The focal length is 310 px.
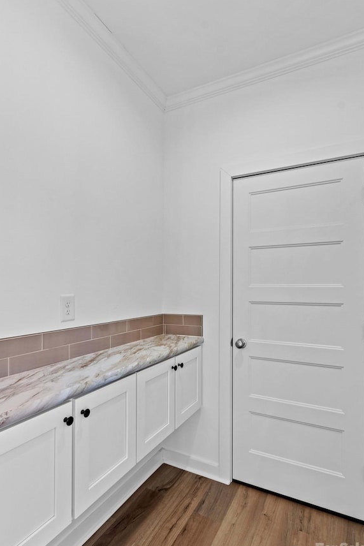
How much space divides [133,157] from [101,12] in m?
0.74

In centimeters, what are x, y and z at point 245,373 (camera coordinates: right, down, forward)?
(42, 66, 201)

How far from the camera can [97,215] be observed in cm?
171

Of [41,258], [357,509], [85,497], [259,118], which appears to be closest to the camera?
[85,497]

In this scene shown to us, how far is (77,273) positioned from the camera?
157cm

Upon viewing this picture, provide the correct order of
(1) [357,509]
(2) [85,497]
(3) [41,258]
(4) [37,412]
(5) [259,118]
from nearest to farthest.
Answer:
1. (4) [37,412]
2. (2) [85,497]
3. (3) [41,258]
4. (1) [357,509]
5. (5) [259,118]

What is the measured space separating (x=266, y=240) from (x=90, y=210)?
1.09 metres

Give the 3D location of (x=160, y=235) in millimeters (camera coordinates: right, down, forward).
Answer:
(-165, -282, 2307)

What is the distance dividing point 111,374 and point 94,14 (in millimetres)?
1852

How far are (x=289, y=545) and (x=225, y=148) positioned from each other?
7.55ft

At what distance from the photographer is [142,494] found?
1.89 meters

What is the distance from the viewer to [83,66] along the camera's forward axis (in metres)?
1.63

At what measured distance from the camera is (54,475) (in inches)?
40.9

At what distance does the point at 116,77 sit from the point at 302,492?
2733 millimetres

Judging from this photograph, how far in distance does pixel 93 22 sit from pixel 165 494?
9.06ft

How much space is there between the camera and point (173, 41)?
1.82 m

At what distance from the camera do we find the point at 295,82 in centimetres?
192

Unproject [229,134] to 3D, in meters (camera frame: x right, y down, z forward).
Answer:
(0.33, -0.95, 2.12)

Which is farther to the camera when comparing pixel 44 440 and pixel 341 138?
pixel 341 138

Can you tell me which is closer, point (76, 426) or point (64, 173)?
point (76, 426)

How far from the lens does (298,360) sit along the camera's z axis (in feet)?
6.10

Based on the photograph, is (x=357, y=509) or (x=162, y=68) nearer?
(x=357, y=509)

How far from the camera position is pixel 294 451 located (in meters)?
1.85
